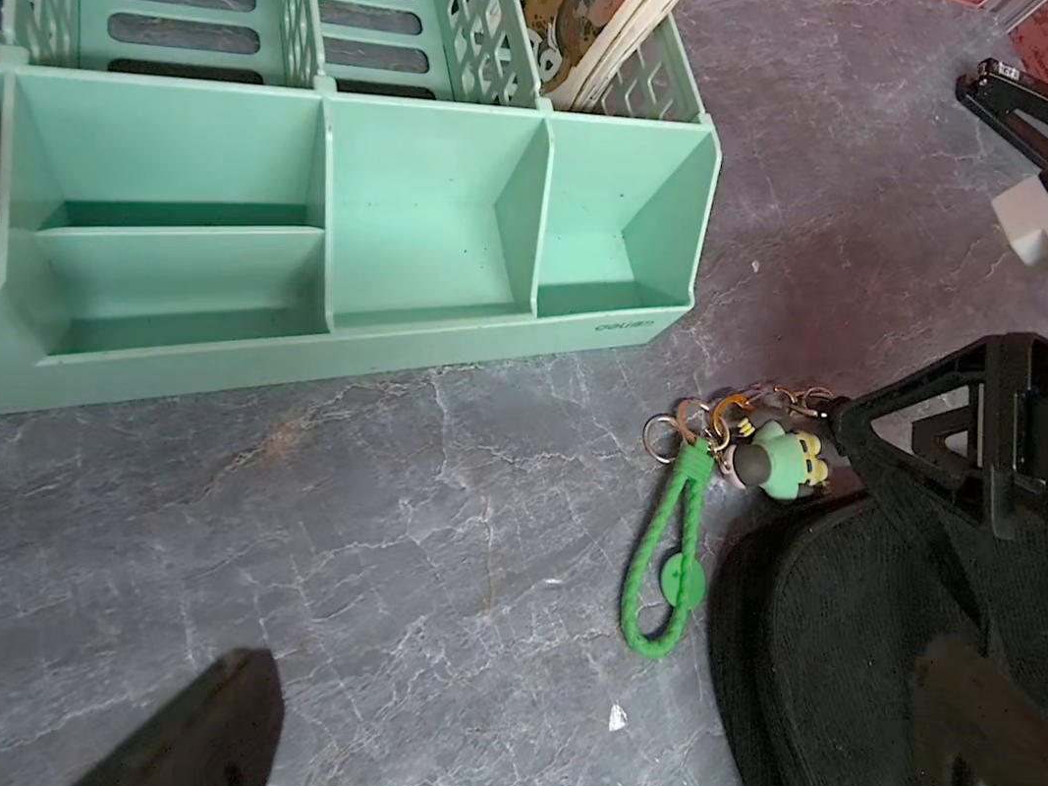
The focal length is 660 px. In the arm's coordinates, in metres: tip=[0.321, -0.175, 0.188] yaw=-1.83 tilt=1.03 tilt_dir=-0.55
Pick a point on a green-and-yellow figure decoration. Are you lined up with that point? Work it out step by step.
Green-and-yellow figure decoration: at (778, 470)
Going straight down, the gripper lands at: (377, 678)
Offset right in the picture: about 0.174 m
Offset up in the picture: about 0.083 m
Picture right, in the arm's axes = (cos(yaw), sin(yaw)) = (cos(-1.83), sin(-1.83)) = (-0.256, -0.967)
Picture up, in the arm's axes = (-sin(yaw), cos(yaw)) = (0.967, -0.256)
Move = offset right * picture right + offset up * picture up = 0.174 * (-0.256, -0.967) + 0.083 * (0.967, -0.256) = (0.036, -0.190) m
Goal = tip + move = (0.321, -0.175) + (0.036, -0.190) = (0.357, -0.365) m
Distance to move = sqrt(0.036^2 + (-0.190)^2) = 0.193 m
Lined up (within 0.02 m)? 0.193 >= 0.02, so no
